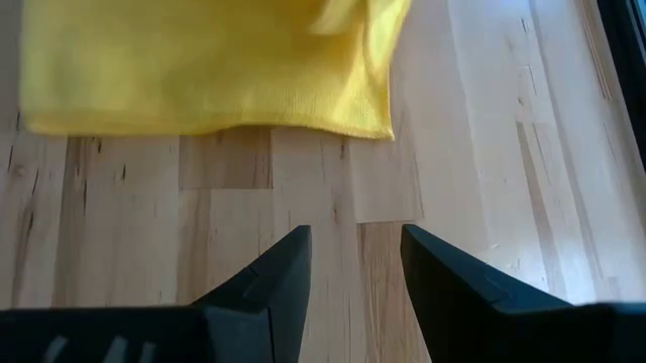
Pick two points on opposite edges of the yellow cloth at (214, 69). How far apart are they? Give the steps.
Actual span ≈ 17.8 cm
Edge pixels: (21, 69), (388, 69)
Span in pixels = 388 − 21 = 367 px
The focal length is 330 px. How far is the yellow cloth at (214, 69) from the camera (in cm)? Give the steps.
Depth = focal length × actual span ÷ span in pixels = 330 × 17.8 ÷ 367 = 16.0 cm
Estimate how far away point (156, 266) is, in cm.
13.9
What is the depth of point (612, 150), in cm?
27.1
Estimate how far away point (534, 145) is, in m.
0.24
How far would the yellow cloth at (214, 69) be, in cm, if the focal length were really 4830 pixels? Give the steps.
Depth = focal length × actual span ÷ span in pixels = 4830 × 17.8 ÷ 367 = 234.3 cm
